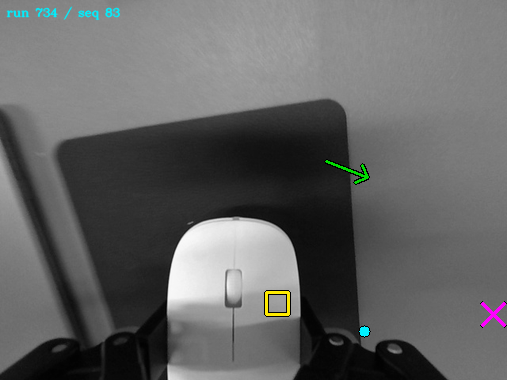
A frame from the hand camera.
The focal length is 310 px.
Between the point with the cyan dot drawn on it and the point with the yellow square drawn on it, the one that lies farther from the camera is the point with the cyan dot drawn on it.
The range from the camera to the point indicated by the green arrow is 17.4 cm.
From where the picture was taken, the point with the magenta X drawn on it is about 19.8 cm away.
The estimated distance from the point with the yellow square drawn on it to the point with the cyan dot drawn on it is 11.2 cm.
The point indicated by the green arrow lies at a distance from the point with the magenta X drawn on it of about 12.8 cm.
